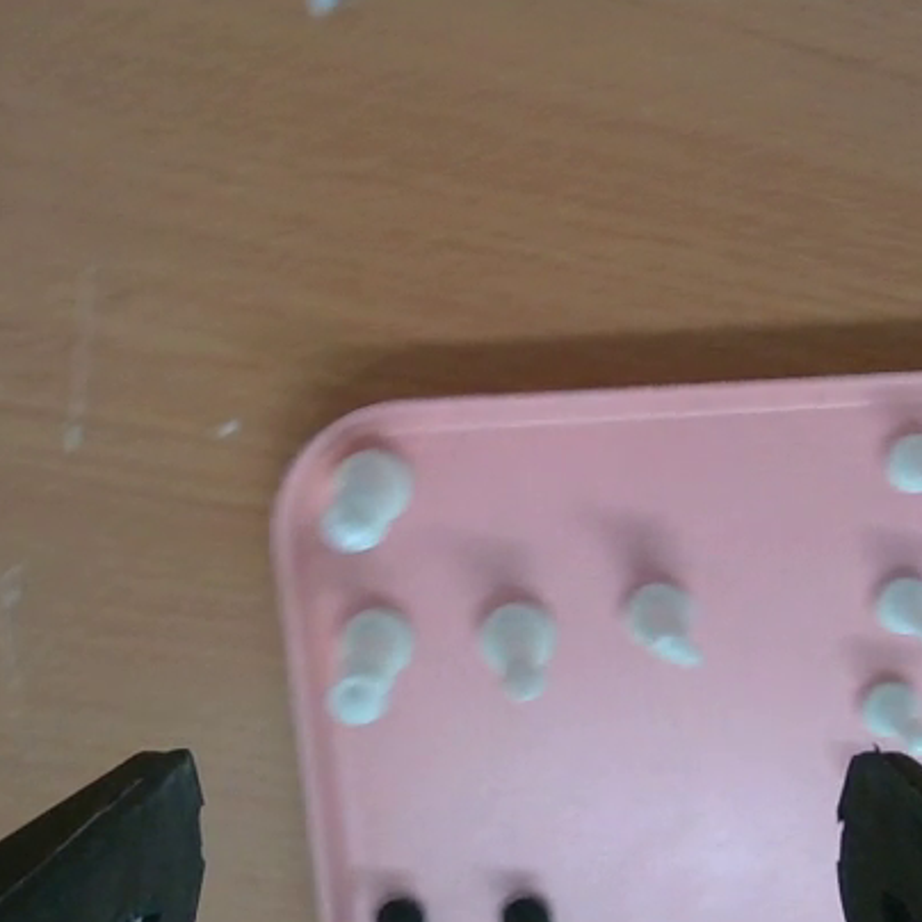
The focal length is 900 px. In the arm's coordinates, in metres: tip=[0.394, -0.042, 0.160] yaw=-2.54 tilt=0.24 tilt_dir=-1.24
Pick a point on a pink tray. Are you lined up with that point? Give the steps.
Pink tray: at (658, 799)
Spot straight below the gripper: (487, 509)
Offset right in the picture ≈ 0.049 m
Offset up in the picture ≈ -0.087 m
Picture right, in the arm's axes = (cos(yaw), sin(yaw)) = (cos(-2.54), sin(-2.54)) = (-0.824, -0.566)
Picture up, in the arm's axes = (-sin(yaw), cos(yaw)) = (0.566, -0.824)
Move = offset right * picture right + offset up * picture up = 0.049 * (-0.824, -0.566) + (-0.087) * (0.566, -0.824) = (-0.090, 0.044) m
New position = tip + move = (0.394, -0.042) + (-0.090, 0.044) = (0.304, 0.002) m
Length of the move = sqrt((-0.090)^2 + 0.044^2) = 0.100 m
Lined up (within 0.02 m)? 0.100 >= 0.02, so no
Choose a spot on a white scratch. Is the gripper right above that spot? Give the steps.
White scratch: at (85, 297)
Spot straight below the gripper: (487, 509)
Offset right in the picture ≈ -0.099 m
Offset up in the picture ≈ 0.055 m
Picture right, in the arm's axes = (cos(yaw), sin(yaw)) = (cos(-2.54), sin(-2.54)) = (-0.824, -0.566)
Picture up, in the arm's axes = (-sin(yaw), cos(yaw)) = (0.566, -0.824)
Move = offset right * picture right + offset up * picture up = -0.099 * (-0.824, -0.566) + 0.055 * (0.566, -0.824) = (0.113, 0.011) m
New position = tip + move = (0.394, -0.042) + (0.113, 0.011) = (0.507, -0.031) m
Length of the move = sqrt(0.113^2 + 0.011^2) = 0.114 m
Lined up (within 0.02 m)? 0.114 >= 0.02, so no
